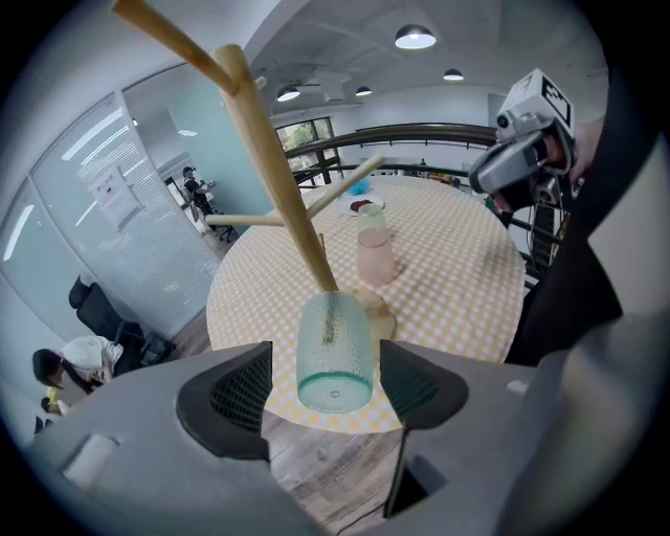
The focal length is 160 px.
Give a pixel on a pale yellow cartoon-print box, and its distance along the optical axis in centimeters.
no pale yellow cartoon-print box in this image
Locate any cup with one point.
x=335, y=357
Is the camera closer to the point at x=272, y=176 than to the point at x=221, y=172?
yes
